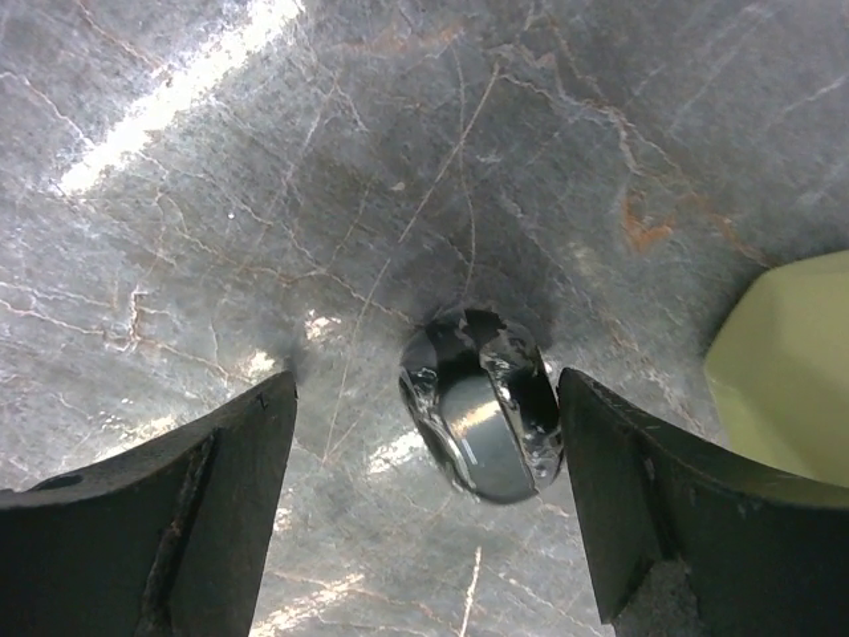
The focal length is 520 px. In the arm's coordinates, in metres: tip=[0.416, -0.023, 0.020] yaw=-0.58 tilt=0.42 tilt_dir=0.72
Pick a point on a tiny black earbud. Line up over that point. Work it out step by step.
Tiny black earbud: pixel (475, 388)
Where the gripper would land: (426, 385)
Error right in the picture: about 0.010 m
Error up in the picture: about 0.010 m
Picture right, in the arm's axes = (cos(yaw), sin(yaw)) = (cos(-0.58), sin(-0.58)) = (0.836, -0.548)
Picture up, in the arm's axes = (-sin(yaw), cos(yaw)) = (0.548, 0.836)
Move = error right * picture right + error up * picture up = 0.010 * (0.836, -0.548) + 0.010 * (0.548, 0.836) = (0.014, 0.003) m
Target = tip + move = (0.416, -0.023) + (0.014, 0.003) = (0.430, -0.020) m
Distance to move = sqrt(0.014^2 + 0.003^2) = 0.014 m
Lined up already (within 0.02 m)? 0.014 < 0.02, so yes
